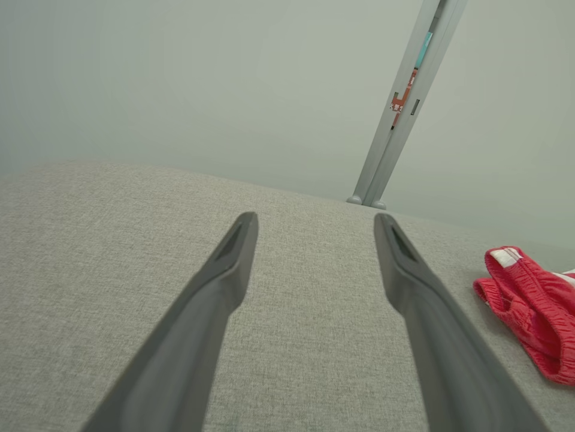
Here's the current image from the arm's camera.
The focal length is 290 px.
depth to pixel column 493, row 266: 273 millimetres.
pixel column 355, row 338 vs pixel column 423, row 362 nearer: Pixel column 423, row 362.
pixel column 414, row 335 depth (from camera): 71 millimetres.
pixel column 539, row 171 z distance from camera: 682 millimetres.
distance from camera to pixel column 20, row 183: 324 millimetres.
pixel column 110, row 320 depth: 202 millimetres.
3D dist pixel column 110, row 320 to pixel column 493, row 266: 328 millimetres.
